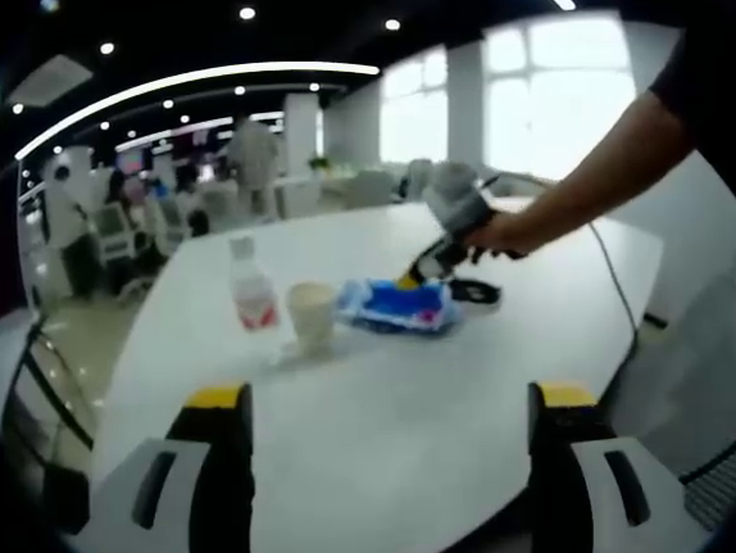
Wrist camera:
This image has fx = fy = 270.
Depth of the spot at pixel x=495, y=128 minus depth of the spot at pixel x=531, y=107? Tell me briefly.

Looks like 1.6 ft.

What's the z-distance of the spot at pixel x=426, y=227 from the camera? Tell me briefly.

Estimated at 3.1 ft.

I'd like the distance from the camera to the spot at pixel x=239, y=297. Tell me briefly.

Somewhere near 1.0 ft.

camera to the spot at pixel x=425, y=173 distance pls
Tell me briefly.

Maybe 7.9 ft.

which one is more distant the spot at pixel x=355, y=87 or the spot at pixel x=346, y=143
Tell me briefly.

The spot at pixel x=346, y=143, it's more distant.

How far do you reckon the spot at pixel x=425, y=173 is from the spot at pixel x=531, y=107? Tell me briefly.

~4.5 ft

Work out how far the spot at pixel x=495, y=128 is from the spot at pixel x=355, y=87. Tell me briefly.

12.1 ft or so.

